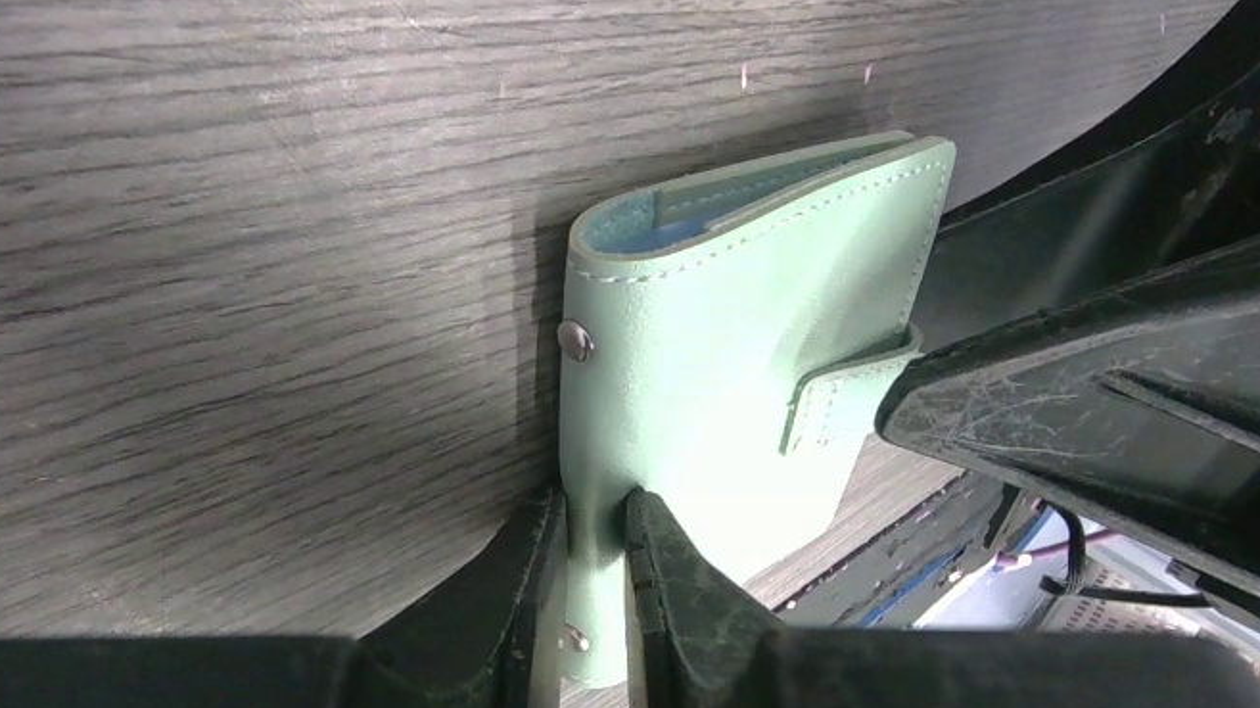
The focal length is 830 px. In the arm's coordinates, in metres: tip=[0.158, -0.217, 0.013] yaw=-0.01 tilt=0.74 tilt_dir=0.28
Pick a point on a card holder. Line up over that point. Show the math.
Card holder: at (746, 265)
Where the gripper would land: (584, 499)
Offset right in the image ~ 0.020 m
Offset up in the image ~ 0.047 m
Image right, in the arm's axes = (cos(yaw), sin(yaw)) = (cos(-0.01), sin(-0.01)) = (1.000, -0.010)
Image up, in the arm's axes = (-sin(yaw), cos(yaw)) = (0.010, 1.000)
Move = offset right * image right + offset up * image up = 0.020 * (1.000, -0.010) + 0.047 * (0.010, 1.000) = (0.020, 0.047) m
Goal = tip + move = (0.158, -0.217) + (0.020, 0.047) = (0.178, -0.170) m
Length of the move = sqrt(0.020**2 + 0.047**2) = 0.051 m
Lined up to begin with (within 0.02 m)? 0.051 >= 0.02, so no
